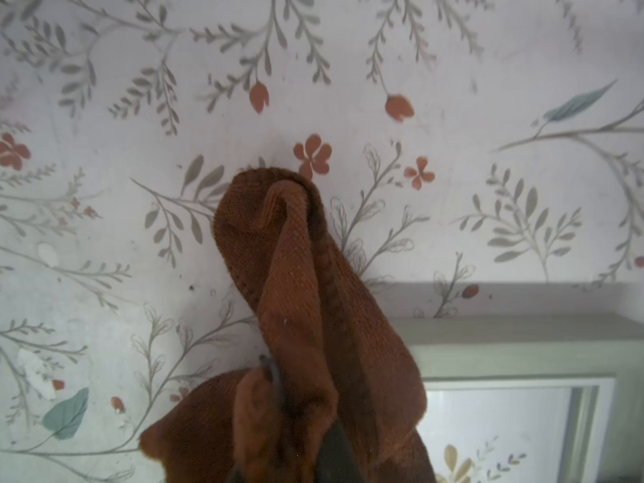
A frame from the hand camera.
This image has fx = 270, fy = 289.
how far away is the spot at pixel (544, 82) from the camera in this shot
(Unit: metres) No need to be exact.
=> 0.12
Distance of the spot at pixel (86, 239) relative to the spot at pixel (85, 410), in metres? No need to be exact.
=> 0.08
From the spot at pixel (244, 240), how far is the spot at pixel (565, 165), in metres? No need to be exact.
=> 0.14
